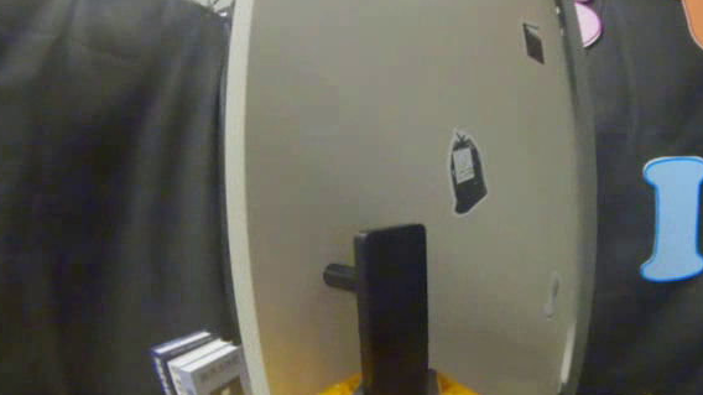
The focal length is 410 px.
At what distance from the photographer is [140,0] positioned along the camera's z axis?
85.8 cm

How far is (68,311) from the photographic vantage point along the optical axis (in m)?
0.708

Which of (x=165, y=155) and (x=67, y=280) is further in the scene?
(x=165, y=155)

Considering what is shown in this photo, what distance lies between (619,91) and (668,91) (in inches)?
4.39

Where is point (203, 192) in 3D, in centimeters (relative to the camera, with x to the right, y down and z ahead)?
(-41.2, -1.8, 107.5)

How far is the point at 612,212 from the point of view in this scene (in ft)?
2.322

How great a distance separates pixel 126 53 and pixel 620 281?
1302 millimetres

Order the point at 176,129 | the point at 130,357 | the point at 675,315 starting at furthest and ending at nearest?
the point at 176,129, the point at 130,357, the point at 675,315

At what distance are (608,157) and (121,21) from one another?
1.199 metres

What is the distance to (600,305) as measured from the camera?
0.725 m

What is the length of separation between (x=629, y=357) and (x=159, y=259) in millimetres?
1162

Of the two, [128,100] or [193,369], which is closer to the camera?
[193,369]

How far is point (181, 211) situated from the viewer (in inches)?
40.09

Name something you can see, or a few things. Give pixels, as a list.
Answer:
- shoe cabinet door [399,156]
- small dark tag-shaped sticker [465,173]

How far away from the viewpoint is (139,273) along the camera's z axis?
889mm

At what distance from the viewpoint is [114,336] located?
0.793 metres

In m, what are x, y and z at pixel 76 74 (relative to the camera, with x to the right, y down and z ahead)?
(-0.649, -0.323, 0.737)

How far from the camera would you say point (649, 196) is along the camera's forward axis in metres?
0.659
